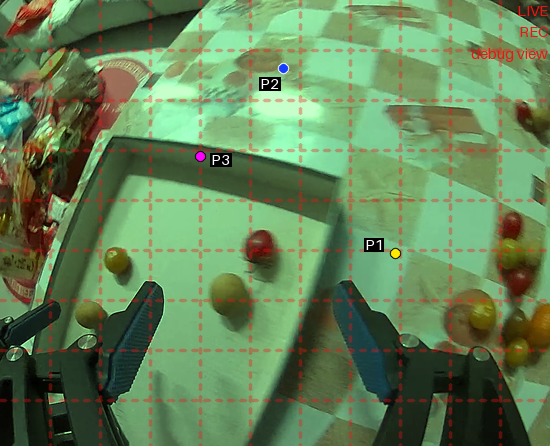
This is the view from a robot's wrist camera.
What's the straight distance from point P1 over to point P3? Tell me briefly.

Around 16.1cm.

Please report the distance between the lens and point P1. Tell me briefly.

18.0cm from the camera.

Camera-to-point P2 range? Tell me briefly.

Approximately 24.4cm.

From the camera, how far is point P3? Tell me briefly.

20.4cm or so.

